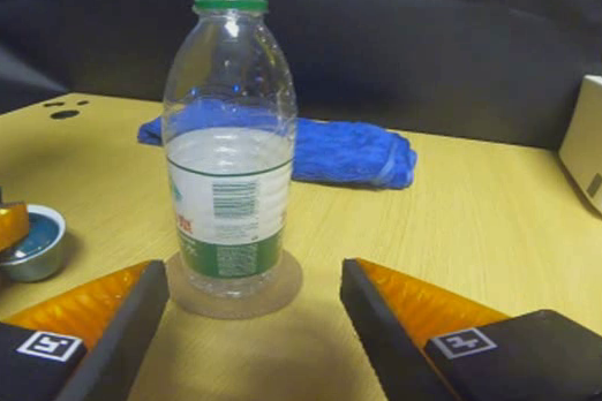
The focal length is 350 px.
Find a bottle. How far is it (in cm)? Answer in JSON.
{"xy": [227, 96], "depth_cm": 15.1}
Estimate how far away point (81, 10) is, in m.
0.571
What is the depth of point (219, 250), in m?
0.186
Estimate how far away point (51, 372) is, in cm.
5.3
